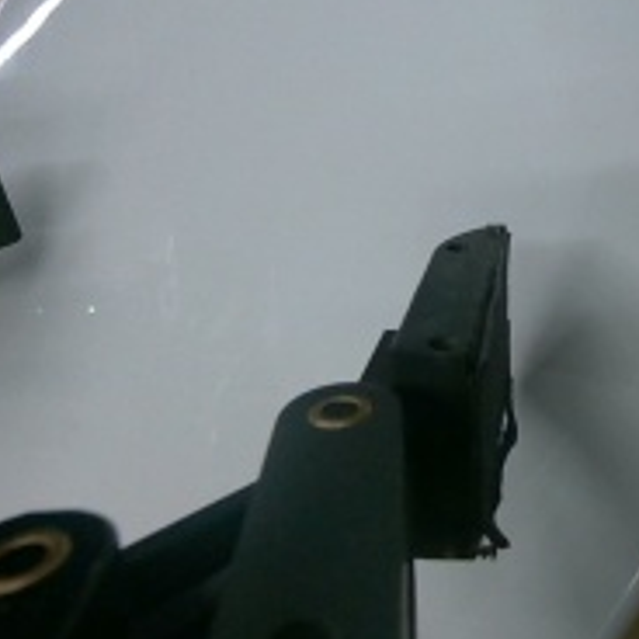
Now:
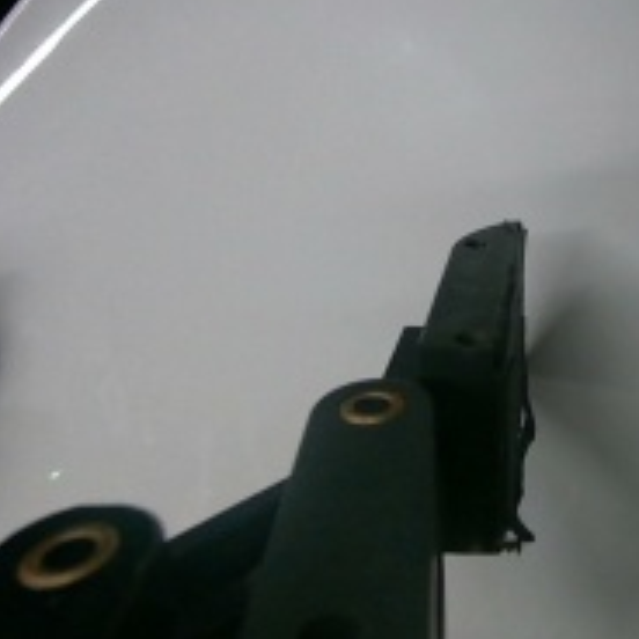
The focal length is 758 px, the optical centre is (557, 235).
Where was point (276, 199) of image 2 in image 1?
out of view
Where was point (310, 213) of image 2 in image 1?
out of view
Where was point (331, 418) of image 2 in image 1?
on the gripper
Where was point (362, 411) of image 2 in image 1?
on the gripper
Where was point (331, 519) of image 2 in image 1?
on the gripper
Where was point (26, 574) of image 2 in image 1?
on the gripper
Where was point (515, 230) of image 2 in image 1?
on the gripper
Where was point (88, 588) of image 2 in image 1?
on the gripper
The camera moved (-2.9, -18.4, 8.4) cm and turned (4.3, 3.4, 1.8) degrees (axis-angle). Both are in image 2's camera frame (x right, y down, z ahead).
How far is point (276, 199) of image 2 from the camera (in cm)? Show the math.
In image 1: out of view, so can't triangulate
Depth by eye ≈ 15.8 cm
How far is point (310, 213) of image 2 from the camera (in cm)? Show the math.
In image 1: out of view, so can't triangulate
Depth by eye ≈ 15.2 cm
